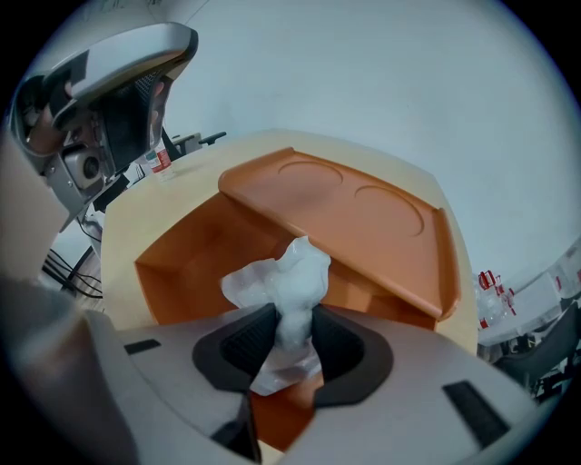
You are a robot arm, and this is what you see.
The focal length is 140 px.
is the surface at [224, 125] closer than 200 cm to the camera yes
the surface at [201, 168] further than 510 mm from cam no
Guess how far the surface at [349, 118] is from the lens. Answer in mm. approximately 577 mm
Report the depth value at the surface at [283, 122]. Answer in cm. approximately 78.8 cm
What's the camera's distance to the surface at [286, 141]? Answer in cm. approximately 56.4 cm
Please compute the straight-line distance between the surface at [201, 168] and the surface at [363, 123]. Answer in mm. approximately 782 mm
